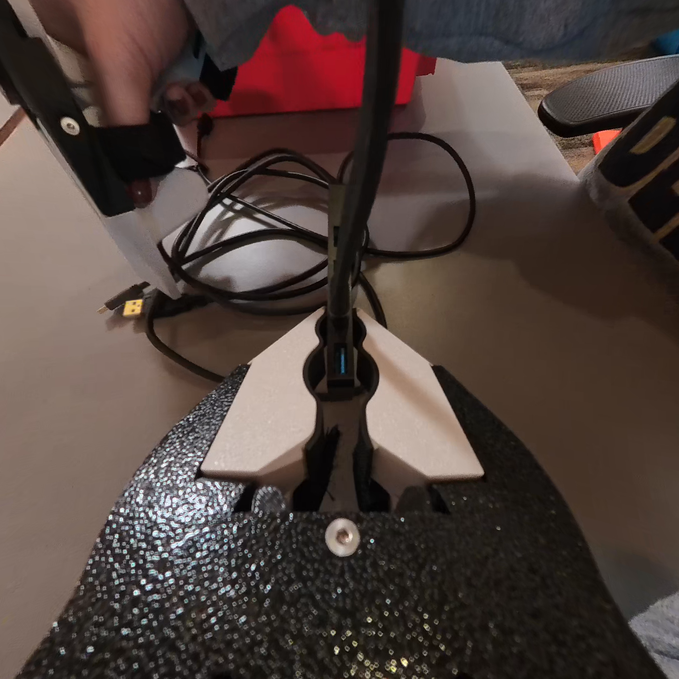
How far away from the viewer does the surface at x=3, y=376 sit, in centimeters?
about 18.9 centimetres
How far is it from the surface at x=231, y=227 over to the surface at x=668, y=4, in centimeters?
about 29.9 centimetres
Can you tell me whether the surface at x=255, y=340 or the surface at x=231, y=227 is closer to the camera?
the surface at x=255, y=340
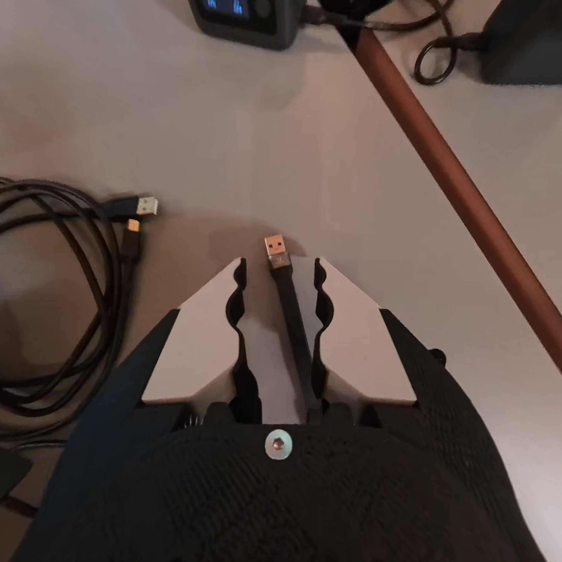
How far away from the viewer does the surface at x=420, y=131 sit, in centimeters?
about 16.4 centimetres
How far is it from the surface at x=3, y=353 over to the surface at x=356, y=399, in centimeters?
about 24.5 centimetres
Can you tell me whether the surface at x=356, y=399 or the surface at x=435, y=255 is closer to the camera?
the surface at x=356, y=399
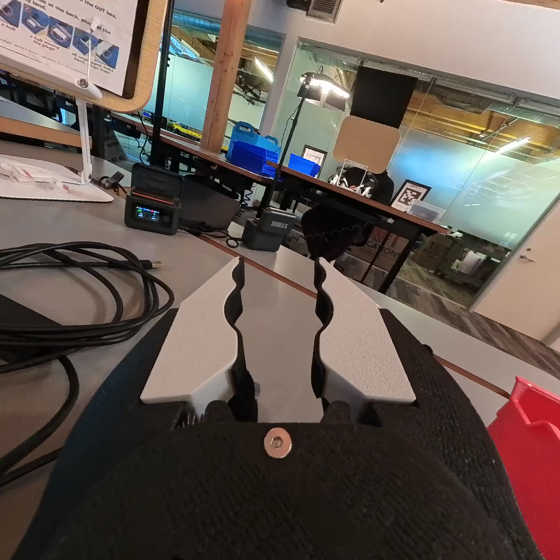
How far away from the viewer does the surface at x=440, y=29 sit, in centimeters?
about 263.5 centimetres
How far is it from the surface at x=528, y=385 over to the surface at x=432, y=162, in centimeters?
about 382.1 centimetres
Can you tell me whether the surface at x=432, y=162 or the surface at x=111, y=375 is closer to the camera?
the surface at x=111, y=375
